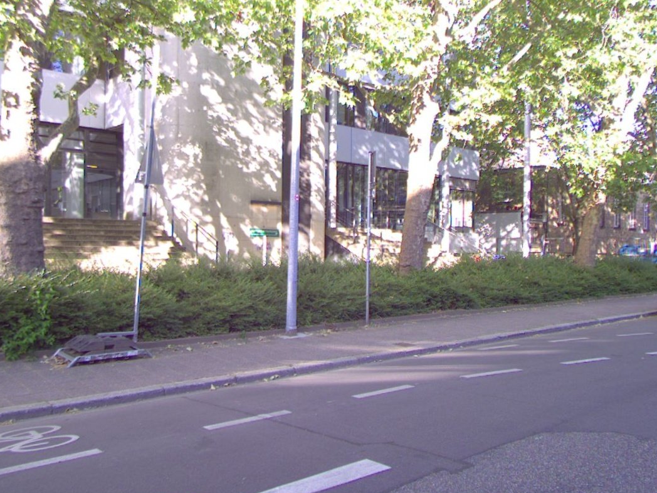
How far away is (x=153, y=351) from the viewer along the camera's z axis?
8508mm

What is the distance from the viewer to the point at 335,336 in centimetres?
1050

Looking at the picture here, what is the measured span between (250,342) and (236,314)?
0.75 metres

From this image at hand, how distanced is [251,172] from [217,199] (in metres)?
1.58

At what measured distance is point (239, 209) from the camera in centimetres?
1981

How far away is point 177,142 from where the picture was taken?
18.7 metres

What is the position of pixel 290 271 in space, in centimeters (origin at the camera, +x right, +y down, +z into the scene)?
(-65, 40, 1053)

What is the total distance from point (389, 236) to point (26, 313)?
18.5m

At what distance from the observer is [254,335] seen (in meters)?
10.1

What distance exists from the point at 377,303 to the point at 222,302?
3.64 meters

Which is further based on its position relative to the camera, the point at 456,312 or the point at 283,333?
the point at 456,312

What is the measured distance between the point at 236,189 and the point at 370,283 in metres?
8.84

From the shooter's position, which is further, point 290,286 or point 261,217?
point 261,217

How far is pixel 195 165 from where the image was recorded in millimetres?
18826

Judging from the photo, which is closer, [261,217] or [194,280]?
[194,280]

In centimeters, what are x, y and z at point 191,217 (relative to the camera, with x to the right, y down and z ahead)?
(-422, -85, 1880)

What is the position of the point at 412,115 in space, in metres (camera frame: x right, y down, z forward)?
(1.84, -2.81, 14.03)

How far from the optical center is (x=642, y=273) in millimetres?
22721

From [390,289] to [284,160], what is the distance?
9.30 meters

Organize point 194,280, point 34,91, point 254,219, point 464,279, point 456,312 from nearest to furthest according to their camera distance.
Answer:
point 34,91 → point 194,280 → point 456,312 → point 464,279 → point 254,219

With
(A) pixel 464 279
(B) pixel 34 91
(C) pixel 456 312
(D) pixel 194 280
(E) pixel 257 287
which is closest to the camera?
(B) pixel 34 91

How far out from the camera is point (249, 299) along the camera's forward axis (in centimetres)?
1056

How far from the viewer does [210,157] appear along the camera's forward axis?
749 inches
